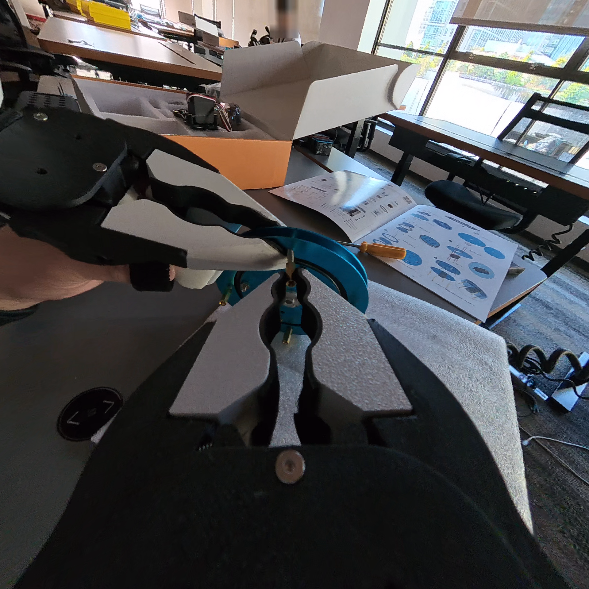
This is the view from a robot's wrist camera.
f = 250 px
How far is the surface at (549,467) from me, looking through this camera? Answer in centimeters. 92.6 centimeters.
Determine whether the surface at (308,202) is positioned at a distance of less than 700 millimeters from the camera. Yep.
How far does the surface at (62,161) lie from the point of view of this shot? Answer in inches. 4.8 inches.
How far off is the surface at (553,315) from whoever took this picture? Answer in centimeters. 164.0 centimeters.
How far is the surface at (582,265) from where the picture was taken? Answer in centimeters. 227.3 centimeters.
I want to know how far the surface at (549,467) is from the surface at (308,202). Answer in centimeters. 132.4 centimeters.
